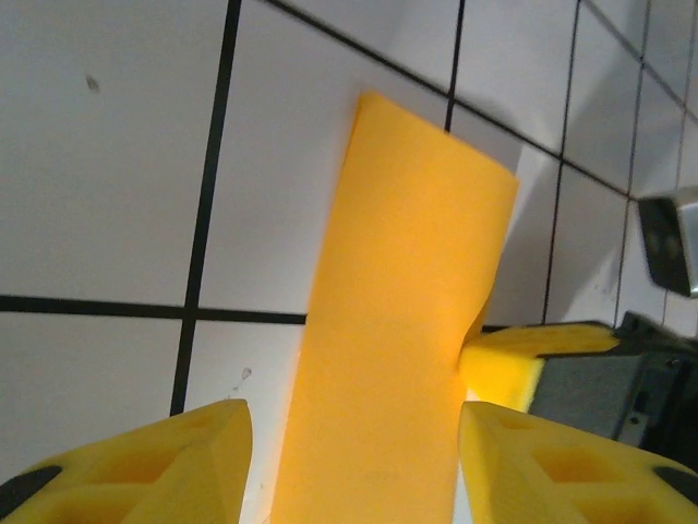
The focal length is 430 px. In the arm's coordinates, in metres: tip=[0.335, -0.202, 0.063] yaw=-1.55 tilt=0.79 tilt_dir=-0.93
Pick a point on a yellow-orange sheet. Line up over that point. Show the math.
Yellow-orange sheet: at (412, 245)
Where the gripper would land: (244, 368)
Error right in the picture ≈ 0.070 m
Error up in the picture ≈ 0.040 m
Picture right, in the arm's axes = (cos(yaw), sin(yaw)) = (cos(-1.55), sin(-1.55)) = (0.021, -1.000)
Picture up, in the arm's axes = (-sin(yaw), cos(yaw)) = (1.000, 0.021)
Move = error right × picture right + error up × picture up = 0.070 × (0.021, -1.000) + 0.040 × (1.000, 0.021) = (0.041, -0.069) m
Goal = tip + move = (0.335, -0.202) + (0.041, -0.069) = (0.376, -0.271) m
Distance to move = √(0.041² + (-0.069)²) = 0.080 m
Lined up to begin with (within 0.02 m)? 0.080 ≥ 0.02, so no
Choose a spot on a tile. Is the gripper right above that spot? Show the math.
Tile: at (297, 86)
Where the gripper would land: (244, 368)
Error right in the picture ≈ 0.018 m
Error up in the picture ≈ 0.092 m
Picture right, in the arm's axes = (cos(yaw), sin(yaw)) = (cos(-1.55), sin(-1.55)) = (0.021, -1.000)
Picture up, in the arm's axes = (-sin(yaw), cos(yaw)) = (1.000, 0.021)
Move = error right × picture right + error up × picture up = 0.018 × (0.021, -1.000) + 0.092 × (1.000, 0.021) = (0.092, -0.016) m
Goal = tip + move = (0.335, -0.202) + (0.092, -0.016) = (0.427, -0.218) m
Distance to move = √(0.092² + (-0.016)²) = 0.093 m
Lined up (within 0.02 m)? 0.093 ≥ 0.02, so no
